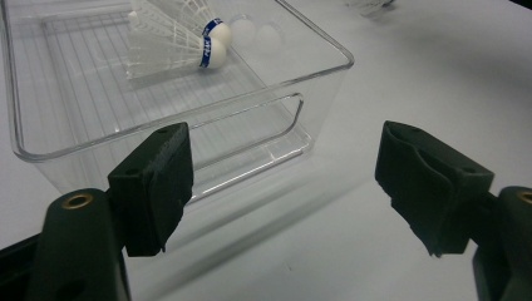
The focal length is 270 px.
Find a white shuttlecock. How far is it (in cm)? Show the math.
Pixel: (167, 48)
Edges: (129, 45), (223, 45)
Span in pixels = 223 − 129 = 94 px
Real span ≈ 7.5 cm
Depth = focal length × real span ÷ span in pixels = 270 × 7.5 ÷ 94 = 21.5 cm
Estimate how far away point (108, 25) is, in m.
0.276
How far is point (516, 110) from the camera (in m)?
0.276
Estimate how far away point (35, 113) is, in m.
0.194
